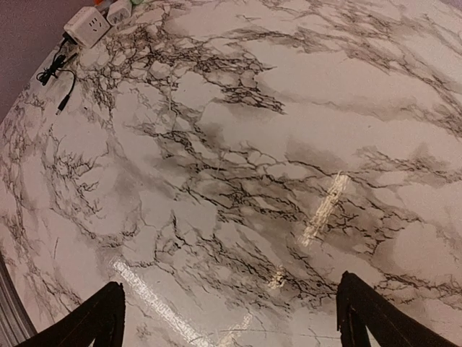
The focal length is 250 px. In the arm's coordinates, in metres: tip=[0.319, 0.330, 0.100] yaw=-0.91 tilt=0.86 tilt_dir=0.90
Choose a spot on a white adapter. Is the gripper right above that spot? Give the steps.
White adapter: pixel (87, 27)
Going straight down, the gripper lands at: (259, 282)
Gap right in the picture ≈ -0.251 m
Gap up in the picture ≈ 0.366 m
Picture right, in the arm's axes = (cos(yaw), sin(yaw)) = (cos(-0.91), sin(-0.91)) = (0.614, -0.790)
Picture up, in the arm's axes = (-sin(yaw), cos(yaw)) = (0.790, 0.614)
Move = gap right × picture right + gap up × picture up = -0.251 × (0.614, -0.790) + 0.366 × (0.790, 0.614) = (0.135, 0.423) m
Target = tip + move = (0.319, 0.330) + (0.135, 0.423) = (0.454, 0.753) m
Length of the move = √(0.135² + 0.423²) = 0.444 m
Lined up (within 0.02 m)? 0.444 ≥ 0.02, so no
